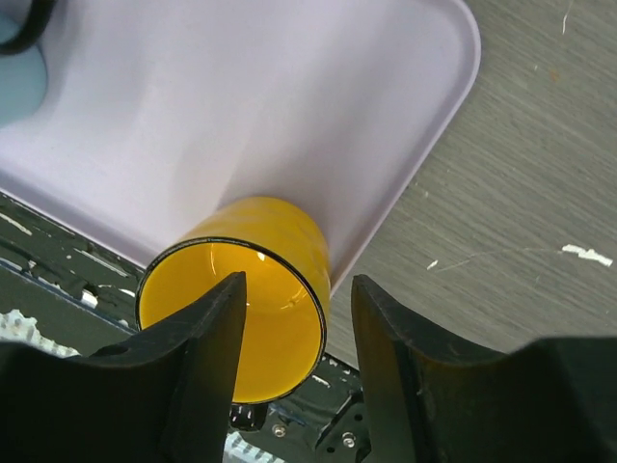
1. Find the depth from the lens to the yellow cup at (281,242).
16.8cm
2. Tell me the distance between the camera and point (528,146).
21.1cm
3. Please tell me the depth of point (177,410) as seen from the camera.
6.9cm
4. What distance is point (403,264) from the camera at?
24.3cm
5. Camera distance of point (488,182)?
22.0cm
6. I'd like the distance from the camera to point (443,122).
20.0cm
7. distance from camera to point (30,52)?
21.3cm
